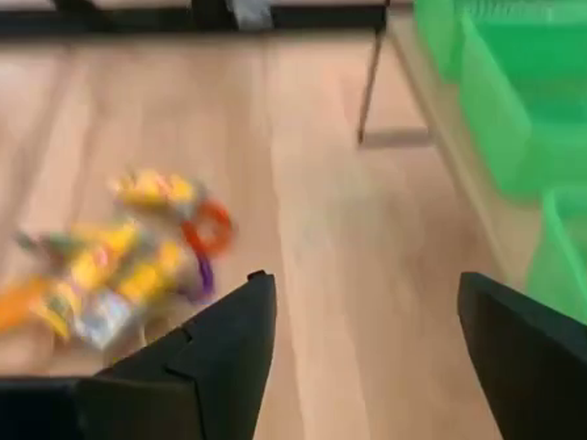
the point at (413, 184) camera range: 43.5 cm
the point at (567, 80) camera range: 28.2 cm
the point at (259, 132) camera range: 48.0 cm
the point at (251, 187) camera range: 43.0 cm
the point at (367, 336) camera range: 33.4 cm
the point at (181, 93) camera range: 52.0 cm
